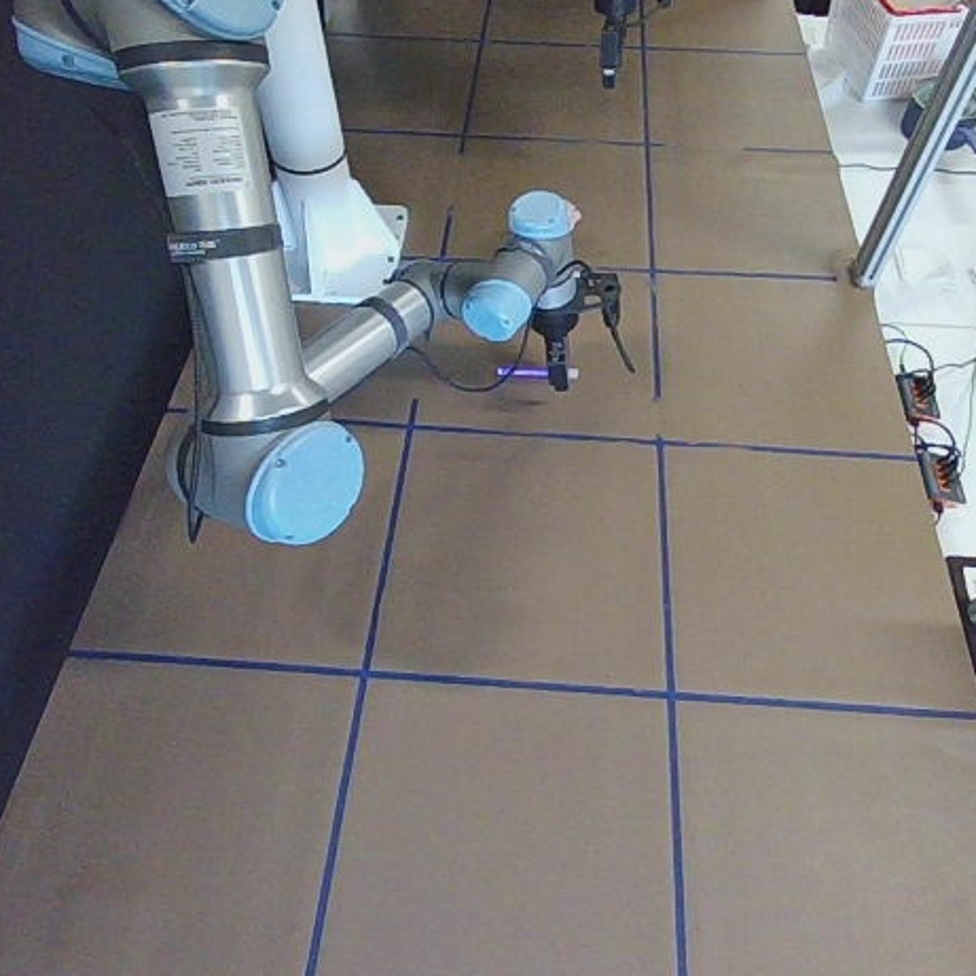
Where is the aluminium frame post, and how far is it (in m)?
(936, 28), 1.795 m
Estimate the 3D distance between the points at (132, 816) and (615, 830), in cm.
57.1
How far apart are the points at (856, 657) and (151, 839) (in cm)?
90.3
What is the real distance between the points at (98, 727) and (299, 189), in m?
0.868
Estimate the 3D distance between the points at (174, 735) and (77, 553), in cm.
40.5
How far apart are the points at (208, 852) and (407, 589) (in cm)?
38.8
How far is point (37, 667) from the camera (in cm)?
114.1
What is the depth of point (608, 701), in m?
1.003
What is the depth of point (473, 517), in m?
1.156
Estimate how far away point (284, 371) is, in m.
0.685
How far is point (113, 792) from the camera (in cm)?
94.1
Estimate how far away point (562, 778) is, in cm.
95.3
